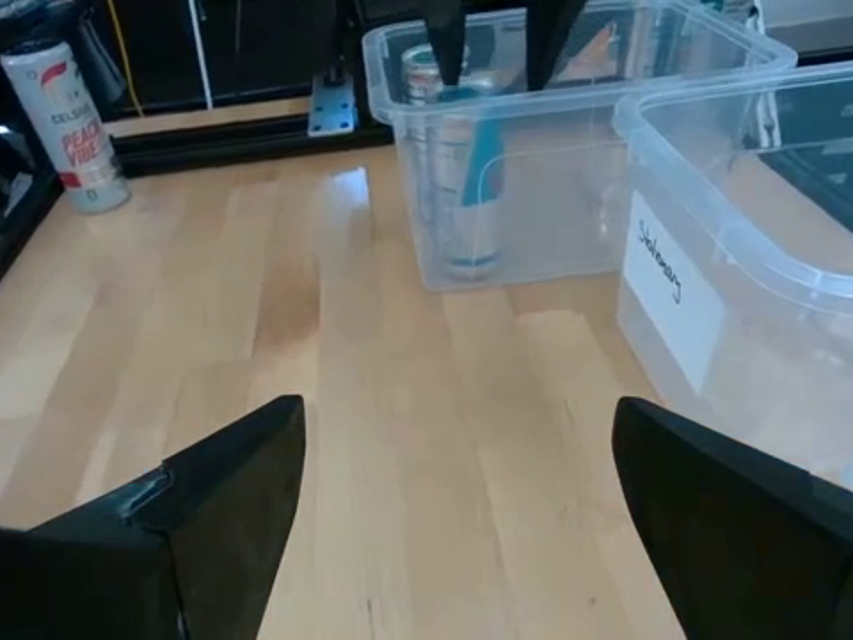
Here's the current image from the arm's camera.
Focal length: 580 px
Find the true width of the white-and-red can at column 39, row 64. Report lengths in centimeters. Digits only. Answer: 5.7
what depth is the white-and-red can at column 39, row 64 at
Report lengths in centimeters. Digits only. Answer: 49.6
